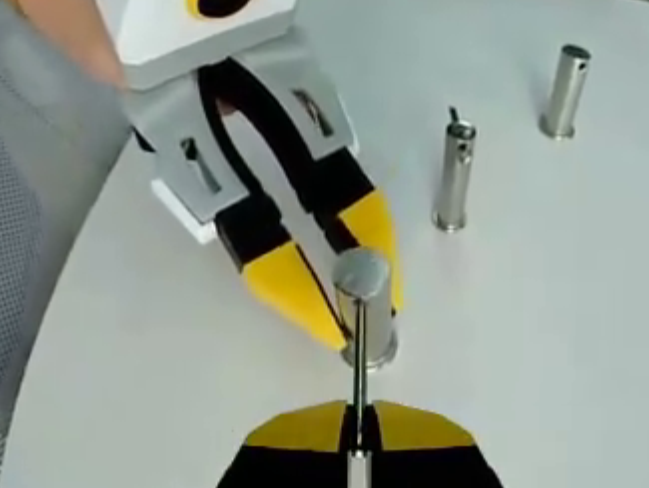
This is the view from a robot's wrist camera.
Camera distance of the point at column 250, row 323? 202 millimetres
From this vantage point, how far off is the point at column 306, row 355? 189 millimetres
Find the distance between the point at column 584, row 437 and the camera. 145 millimetres
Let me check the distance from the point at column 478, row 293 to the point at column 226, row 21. 163 millimetres
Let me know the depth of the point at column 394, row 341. 183 millimetres
